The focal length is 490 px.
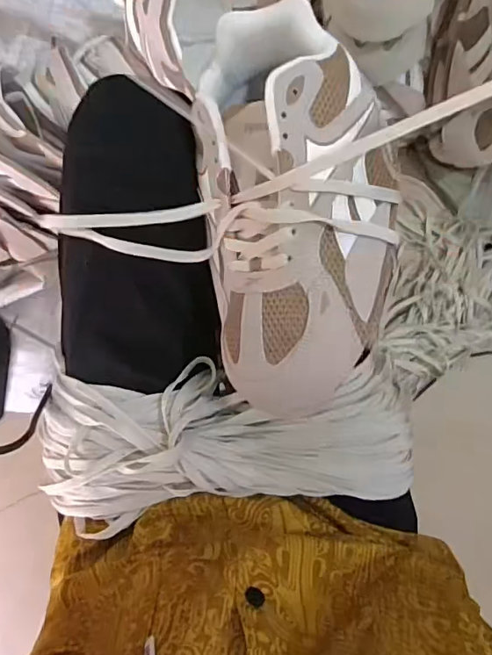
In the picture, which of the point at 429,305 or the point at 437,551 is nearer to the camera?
the point at 437,551

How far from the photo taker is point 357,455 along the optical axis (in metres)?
0.378

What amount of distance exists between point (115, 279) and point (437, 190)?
1.845ft

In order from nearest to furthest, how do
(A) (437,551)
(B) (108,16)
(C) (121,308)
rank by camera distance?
1. (C) (121,308)
2. (A) (437,551)
3. (B) (108,16)

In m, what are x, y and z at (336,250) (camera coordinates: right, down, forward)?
(0.055, -0.047, 0.302)

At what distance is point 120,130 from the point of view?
1.218 ft

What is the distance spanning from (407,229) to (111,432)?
1.820 ft

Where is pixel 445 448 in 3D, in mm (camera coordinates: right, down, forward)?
(346, 209, 860)

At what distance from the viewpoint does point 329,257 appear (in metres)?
0.300

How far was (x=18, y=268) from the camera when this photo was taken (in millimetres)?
629

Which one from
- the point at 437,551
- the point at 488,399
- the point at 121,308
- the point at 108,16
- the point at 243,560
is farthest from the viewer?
the point at 488,399

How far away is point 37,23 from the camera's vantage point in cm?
61.3

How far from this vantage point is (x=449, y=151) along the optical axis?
660 mm

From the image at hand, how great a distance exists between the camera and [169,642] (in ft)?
0.808

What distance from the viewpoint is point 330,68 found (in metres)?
0.310

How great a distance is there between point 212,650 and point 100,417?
0.176m

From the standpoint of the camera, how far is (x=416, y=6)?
514mm

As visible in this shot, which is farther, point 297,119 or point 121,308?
point 121,308

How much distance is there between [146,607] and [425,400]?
0.706m

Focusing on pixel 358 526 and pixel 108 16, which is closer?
pixel 358 526

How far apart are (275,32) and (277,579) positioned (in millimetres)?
366

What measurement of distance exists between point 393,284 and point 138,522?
52.6 centimetres

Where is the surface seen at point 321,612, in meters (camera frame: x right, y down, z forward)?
(0.047, 0.180, 0.311)
